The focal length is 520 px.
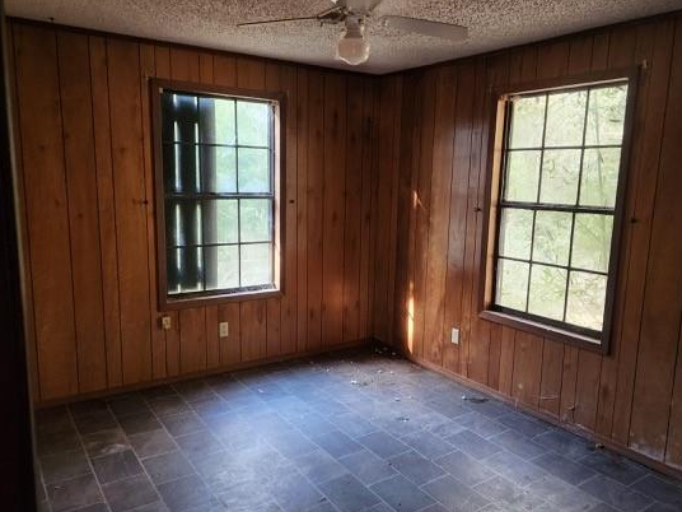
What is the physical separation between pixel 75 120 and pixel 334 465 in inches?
103

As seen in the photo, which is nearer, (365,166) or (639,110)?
(639,110)

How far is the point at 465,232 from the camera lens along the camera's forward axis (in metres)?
3.80

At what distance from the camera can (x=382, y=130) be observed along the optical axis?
14.8 ft

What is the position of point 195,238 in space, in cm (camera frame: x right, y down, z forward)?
(-107, -13, 387)

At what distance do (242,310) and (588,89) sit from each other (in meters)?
2.85

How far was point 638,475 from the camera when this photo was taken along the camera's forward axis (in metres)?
2.70

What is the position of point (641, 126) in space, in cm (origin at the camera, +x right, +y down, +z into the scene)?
(160, -69, 271)

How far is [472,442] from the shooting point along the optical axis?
9.94 feet

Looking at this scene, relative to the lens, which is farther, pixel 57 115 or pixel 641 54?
pixel 57 115

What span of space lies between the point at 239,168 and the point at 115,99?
952 mm

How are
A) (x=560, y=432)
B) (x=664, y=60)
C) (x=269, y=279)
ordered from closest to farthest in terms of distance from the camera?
1. (x=664, y=60)
2. (x=560, y=432)
3. (x=269, y=279)

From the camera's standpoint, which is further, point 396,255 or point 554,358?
point 396,255

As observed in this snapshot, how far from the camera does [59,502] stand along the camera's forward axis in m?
2.45

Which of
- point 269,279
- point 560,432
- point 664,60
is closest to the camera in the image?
point 664,60

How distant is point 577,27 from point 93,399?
3.82 metres

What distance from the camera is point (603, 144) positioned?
294 cm

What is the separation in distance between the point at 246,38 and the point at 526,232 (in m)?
2.23

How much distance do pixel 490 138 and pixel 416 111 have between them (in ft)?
2.69

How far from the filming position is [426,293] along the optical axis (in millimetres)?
4205

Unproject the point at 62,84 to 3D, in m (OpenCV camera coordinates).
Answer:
(-1.71, -1.05, 3.27)

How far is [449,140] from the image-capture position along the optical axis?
3.88 metres

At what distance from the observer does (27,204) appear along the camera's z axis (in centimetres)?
324
